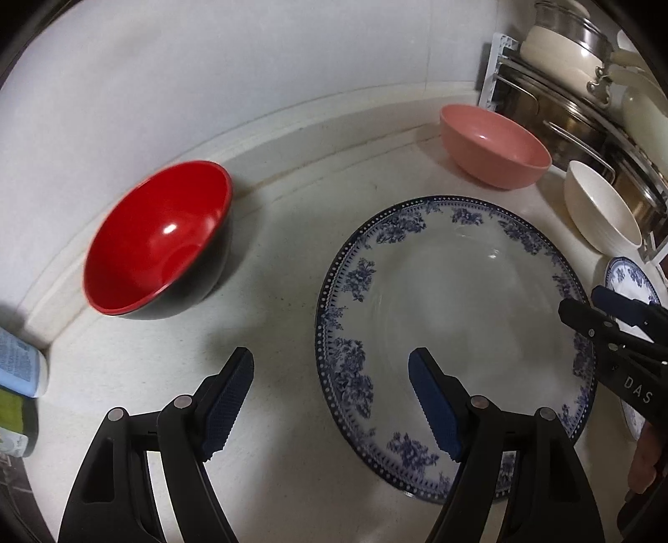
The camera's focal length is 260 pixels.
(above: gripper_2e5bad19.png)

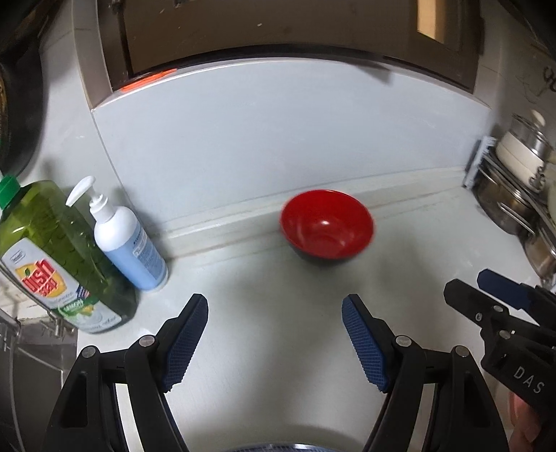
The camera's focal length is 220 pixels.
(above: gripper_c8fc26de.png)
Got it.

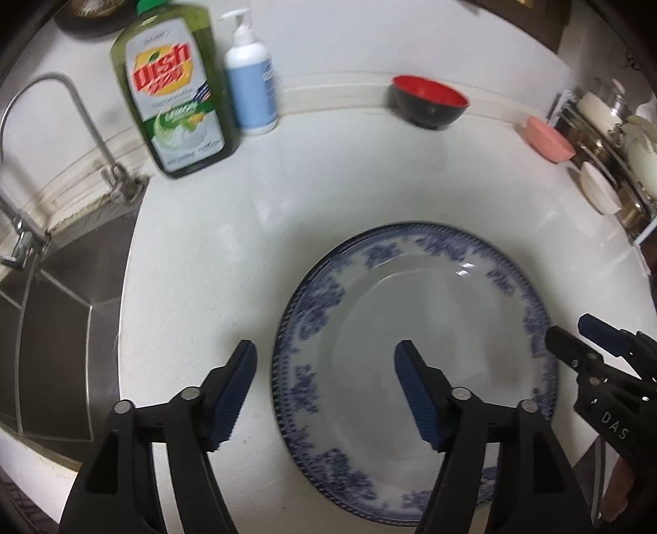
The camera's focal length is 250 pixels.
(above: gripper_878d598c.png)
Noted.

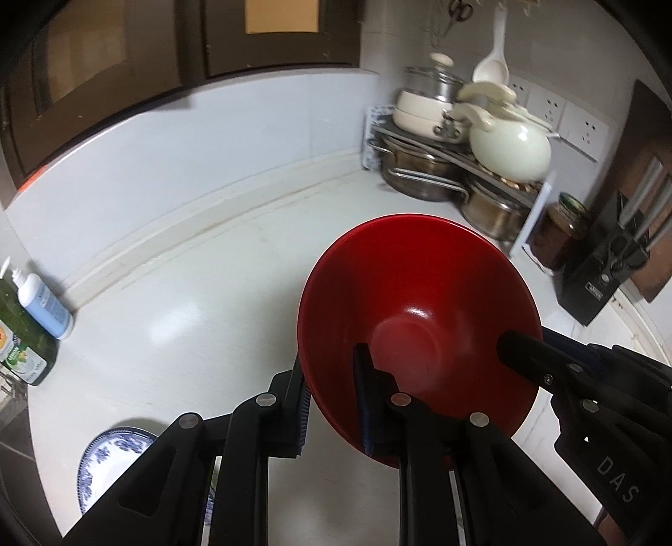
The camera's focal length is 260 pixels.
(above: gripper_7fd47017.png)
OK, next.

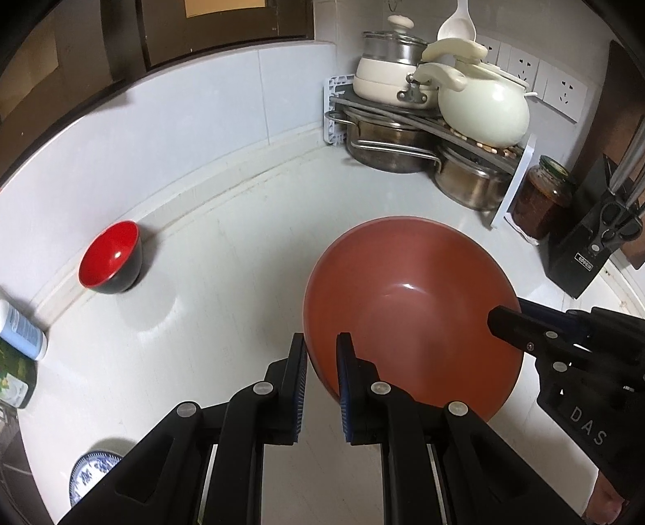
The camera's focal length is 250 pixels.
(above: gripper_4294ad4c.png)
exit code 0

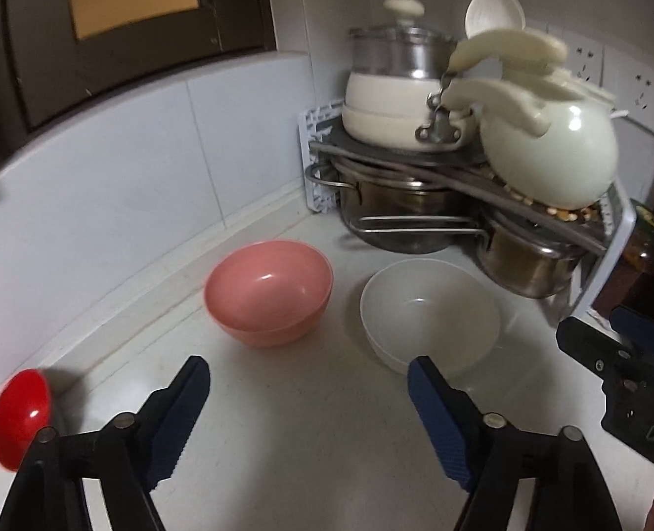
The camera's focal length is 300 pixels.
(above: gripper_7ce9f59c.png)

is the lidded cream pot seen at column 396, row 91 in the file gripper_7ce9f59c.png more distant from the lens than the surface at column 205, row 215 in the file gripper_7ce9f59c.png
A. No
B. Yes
A
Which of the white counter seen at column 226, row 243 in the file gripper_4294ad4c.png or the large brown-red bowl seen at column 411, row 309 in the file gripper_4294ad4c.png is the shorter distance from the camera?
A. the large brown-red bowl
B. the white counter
A
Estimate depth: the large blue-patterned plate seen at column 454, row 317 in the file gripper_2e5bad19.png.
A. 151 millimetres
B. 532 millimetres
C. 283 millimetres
A
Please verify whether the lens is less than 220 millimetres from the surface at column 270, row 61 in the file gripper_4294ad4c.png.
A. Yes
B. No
B
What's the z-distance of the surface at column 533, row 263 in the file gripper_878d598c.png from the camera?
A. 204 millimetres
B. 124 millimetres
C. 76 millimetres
A
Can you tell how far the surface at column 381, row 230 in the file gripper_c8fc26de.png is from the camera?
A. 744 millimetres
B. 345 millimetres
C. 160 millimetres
B
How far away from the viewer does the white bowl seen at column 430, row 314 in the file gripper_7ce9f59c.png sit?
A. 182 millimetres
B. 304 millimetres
B
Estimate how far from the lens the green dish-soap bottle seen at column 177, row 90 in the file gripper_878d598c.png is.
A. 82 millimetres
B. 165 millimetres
B
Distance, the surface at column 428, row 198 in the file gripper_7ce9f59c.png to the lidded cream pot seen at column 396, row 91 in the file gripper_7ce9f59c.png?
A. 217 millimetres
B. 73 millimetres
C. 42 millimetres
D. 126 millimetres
D
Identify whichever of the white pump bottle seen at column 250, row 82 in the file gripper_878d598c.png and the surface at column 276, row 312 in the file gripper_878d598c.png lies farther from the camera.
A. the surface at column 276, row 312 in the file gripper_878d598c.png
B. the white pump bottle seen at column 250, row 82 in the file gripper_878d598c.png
B
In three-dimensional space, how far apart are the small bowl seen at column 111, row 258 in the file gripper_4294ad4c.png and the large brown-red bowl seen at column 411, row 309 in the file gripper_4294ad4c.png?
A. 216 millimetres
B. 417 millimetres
B
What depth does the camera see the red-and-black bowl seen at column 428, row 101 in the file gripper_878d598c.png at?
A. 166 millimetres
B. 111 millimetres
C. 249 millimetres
C
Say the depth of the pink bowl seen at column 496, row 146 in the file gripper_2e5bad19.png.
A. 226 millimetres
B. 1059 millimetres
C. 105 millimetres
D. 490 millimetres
A
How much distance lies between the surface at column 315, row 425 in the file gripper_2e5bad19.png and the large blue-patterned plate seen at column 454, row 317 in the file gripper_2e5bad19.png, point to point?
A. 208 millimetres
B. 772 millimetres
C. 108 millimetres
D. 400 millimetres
C
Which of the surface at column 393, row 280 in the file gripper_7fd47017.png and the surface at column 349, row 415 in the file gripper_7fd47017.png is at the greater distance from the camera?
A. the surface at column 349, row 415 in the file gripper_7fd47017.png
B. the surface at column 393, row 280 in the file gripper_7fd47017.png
B
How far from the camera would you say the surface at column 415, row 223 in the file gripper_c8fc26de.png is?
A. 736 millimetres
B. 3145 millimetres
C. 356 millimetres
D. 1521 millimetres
C
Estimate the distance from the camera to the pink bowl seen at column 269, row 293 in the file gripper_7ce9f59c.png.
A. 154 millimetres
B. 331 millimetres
B
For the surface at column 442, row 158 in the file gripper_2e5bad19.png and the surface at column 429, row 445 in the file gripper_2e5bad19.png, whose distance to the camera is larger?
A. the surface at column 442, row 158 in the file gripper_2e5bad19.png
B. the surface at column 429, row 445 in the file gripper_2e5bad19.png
A
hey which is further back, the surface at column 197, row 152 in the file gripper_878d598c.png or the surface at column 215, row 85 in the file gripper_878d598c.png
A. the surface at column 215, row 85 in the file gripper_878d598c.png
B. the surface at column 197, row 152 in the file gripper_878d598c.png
B
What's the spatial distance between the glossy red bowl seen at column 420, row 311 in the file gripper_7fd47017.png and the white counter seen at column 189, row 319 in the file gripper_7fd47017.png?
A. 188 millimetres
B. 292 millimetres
B
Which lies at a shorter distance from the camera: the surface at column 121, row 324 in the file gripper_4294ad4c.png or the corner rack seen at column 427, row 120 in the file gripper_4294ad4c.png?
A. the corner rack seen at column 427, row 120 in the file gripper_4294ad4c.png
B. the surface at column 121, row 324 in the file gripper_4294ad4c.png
B
